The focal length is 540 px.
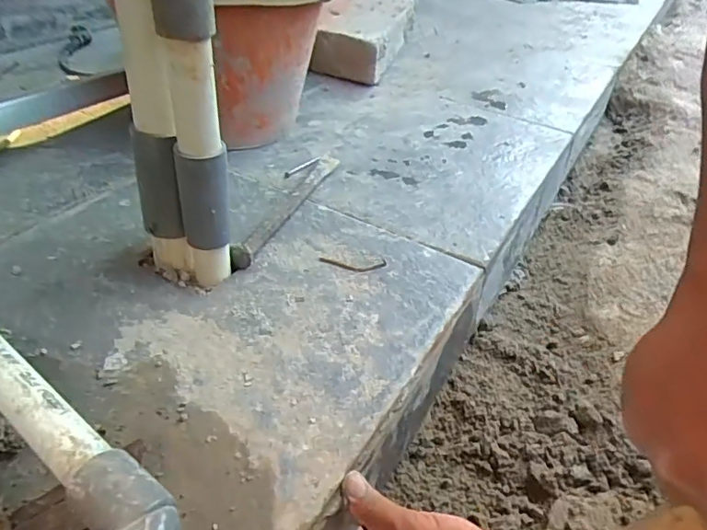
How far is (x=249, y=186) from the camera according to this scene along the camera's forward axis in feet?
2.108

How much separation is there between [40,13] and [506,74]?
2.929 ft

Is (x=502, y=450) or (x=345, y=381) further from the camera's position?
(x=502, y=450)

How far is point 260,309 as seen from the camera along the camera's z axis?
0.469 metres

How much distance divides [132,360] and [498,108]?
71.0 centimetres

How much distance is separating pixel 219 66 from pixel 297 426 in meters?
0.437

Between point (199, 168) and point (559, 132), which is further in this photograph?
point (559, 132)

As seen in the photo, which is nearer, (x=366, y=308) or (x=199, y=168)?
(x=199, y=168)

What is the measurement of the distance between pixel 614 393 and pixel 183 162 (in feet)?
1.489

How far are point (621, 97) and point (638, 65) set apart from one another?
0.203 meters

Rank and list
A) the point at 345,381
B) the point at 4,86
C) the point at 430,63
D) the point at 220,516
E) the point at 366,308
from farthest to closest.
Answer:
the point at 430,63 → the point at 4,86 → the point at 366,308 → the point at 345,381 → the point at 220,516

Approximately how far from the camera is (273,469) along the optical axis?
1.155ft

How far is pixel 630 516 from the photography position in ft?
1.408

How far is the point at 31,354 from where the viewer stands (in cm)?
41.6

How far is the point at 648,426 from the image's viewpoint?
243mm

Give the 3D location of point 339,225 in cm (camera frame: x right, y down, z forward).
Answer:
(-1.5, -4.2, 58.6)

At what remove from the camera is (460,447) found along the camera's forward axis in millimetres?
496

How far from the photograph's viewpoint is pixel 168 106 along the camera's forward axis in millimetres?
409

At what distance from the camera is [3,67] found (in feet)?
3.019

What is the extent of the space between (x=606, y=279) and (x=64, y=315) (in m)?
0.601

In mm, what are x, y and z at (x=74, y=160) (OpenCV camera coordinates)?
(-343, -128, 666)

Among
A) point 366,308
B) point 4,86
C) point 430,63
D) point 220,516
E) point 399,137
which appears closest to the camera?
point 220,516

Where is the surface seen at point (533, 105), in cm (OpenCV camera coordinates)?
(30.2, -26.8, 90.9)
